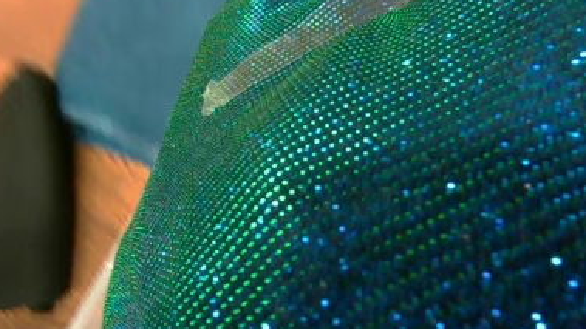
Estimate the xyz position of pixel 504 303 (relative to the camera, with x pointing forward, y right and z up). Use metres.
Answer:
(0.065, 0.025, -0.017)

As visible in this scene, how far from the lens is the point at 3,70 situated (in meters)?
0.583

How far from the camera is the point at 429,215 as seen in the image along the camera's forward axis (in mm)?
70

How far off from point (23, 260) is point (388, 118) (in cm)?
44.7

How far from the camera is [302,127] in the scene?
77 mm

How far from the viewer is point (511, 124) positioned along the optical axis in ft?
0.242

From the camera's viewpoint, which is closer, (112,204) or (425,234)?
(425,234)

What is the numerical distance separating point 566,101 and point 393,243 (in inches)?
1.20

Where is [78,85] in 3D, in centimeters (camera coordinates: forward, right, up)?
(45.8, -20.6, 7.6)

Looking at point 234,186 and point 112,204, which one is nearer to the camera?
point 234,186

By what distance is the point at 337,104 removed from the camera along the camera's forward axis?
7.8 centimetres

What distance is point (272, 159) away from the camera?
0.075m

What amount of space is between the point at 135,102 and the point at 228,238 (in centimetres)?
38.6

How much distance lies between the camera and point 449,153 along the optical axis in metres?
0.073

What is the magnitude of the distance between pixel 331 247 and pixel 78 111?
445mm

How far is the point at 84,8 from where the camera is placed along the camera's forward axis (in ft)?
1.596

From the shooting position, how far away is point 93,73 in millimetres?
455

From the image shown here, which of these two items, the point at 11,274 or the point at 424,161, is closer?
the point at 424,161

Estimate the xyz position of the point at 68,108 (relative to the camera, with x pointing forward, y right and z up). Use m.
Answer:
(0.464, -0.219, 0.055)

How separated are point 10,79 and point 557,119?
1.640ft
